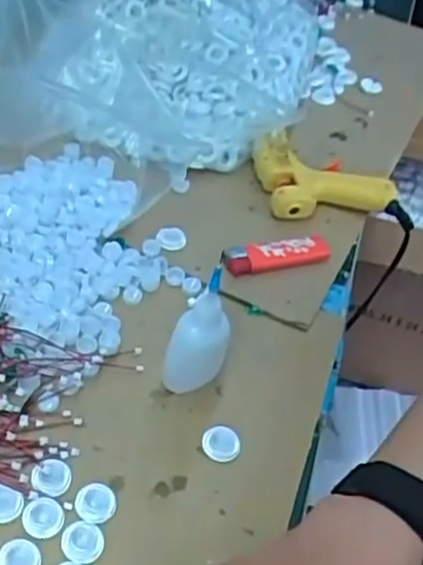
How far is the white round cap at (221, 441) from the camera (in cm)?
42.0
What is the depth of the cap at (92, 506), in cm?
39.0
